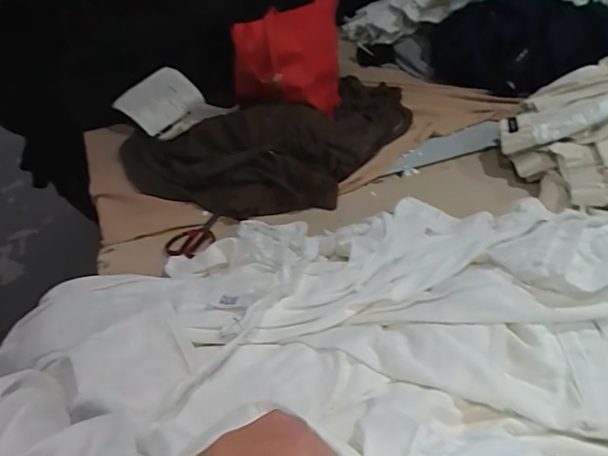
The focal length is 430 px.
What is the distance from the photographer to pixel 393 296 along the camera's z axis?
0.54 m

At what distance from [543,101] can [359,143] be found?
17.17 inches

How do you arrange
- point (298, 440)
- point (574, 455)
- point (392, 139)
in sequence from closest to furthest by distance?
point (298, 440)
point (574, 455)
point (392, 139)

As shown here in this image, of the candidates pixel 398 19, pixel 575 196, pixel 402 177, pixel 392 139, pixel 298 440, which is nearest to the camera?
pixel 298 440

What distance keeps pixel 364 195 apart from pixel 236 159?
0.28 m

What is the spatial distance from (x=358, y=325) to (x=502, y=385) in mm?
168

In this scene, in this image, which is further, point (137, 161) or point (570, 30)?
point (570, 30)

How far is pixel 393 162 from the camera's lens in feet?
3.31

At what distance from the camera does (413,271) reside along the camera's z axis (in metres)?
0.58

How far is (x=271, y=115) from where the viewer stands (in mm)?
1069

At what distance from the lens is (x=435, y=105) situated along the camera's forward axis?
1277mm

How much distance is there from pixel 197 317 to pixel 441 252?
346mm

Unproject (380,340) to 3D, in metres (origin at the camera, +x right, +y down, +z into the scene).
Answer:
(0.087, 0.126, 0.482)

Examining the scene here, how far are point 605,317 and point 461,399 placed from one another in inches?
7.28

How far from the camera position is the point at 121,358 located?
1.587 feet

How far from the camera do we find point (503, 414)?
42.0cm

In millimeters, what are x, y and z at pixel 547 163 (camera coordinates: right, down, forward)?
(521, -139, 898)

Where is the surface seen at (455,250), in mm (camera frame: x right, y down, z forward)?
(219, 33, 612)

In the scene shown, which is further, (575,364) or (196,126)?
(196,126)

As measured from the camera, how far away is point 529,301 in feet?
1.53

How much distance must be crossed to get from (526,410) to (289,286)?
311 mm

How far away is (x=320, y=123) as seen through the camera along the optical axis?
3.519ft

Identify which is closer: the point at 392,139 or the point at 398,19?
the point at 392,139
